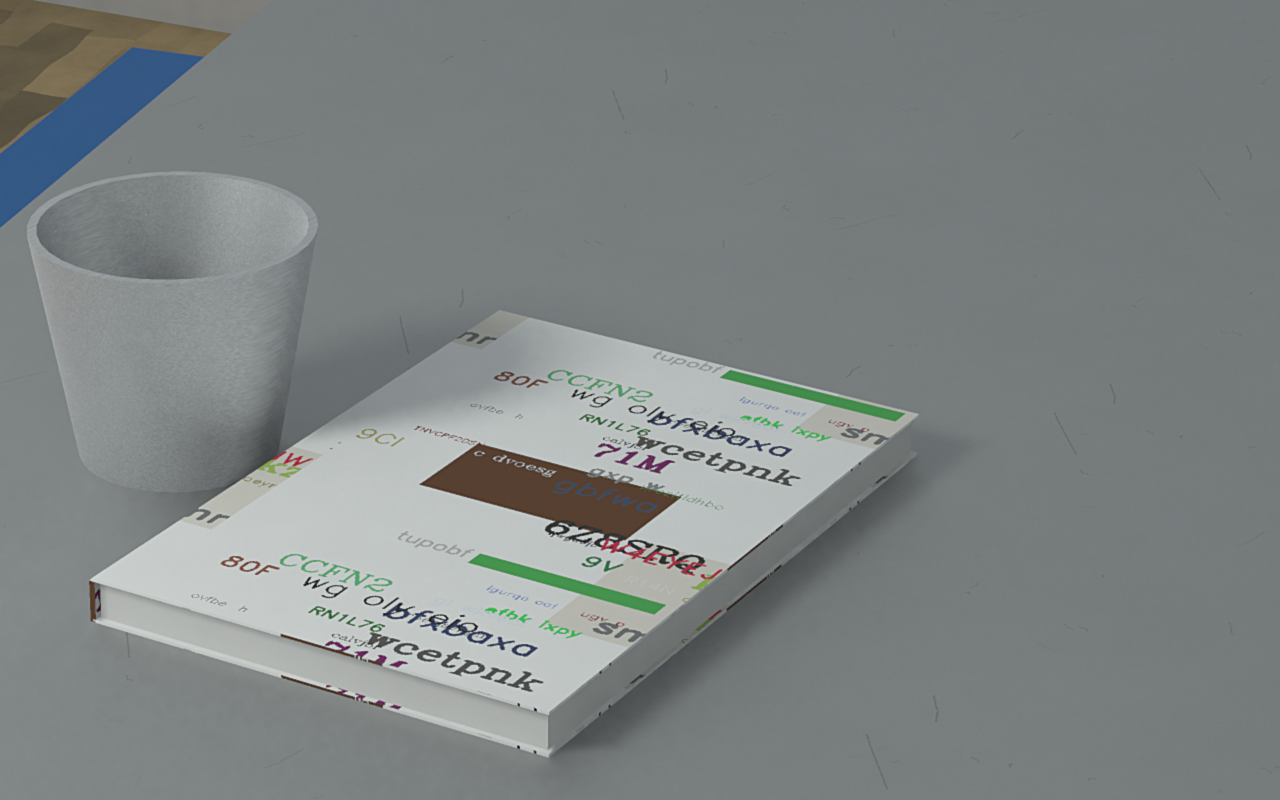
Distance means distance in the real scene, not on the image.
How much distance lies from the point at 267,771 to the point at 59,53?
2.897 m

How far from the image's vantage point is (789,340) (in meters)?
1.561

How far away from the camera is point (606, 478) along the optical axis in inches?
56.16

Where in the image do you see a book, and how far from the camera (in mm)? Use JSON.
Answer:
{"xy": [509, 529], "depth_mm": 1393}

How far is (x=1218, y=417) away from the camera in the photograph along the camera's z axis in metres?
1.509

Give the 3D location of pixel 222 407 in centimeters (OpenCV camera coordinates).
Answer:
(-13.1, 0.2, 143.3)

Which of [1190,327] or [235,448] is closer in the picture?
[235,448]

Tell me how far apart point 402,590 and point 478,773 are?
0.289 feet

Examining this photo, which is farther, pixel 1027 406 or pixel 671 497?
pixel 1027 406

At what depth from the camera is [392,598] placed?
4.430 ft

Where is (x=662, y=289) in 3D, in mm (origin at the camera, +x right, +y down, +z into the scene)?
(8, -39, 1599)

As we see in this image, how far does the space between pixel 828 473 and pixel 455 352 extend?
14.9 cm

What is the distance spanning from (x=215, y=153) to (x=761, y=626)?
1.388ft

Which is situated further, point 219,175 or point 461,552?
point 219,175

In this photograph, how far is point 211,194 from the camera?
4.862 ft

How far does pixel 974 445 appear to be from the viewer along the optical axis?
4.878 feet

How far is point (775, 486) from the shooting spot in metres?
1.423

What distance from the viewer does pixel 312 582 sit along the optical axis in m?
1.359
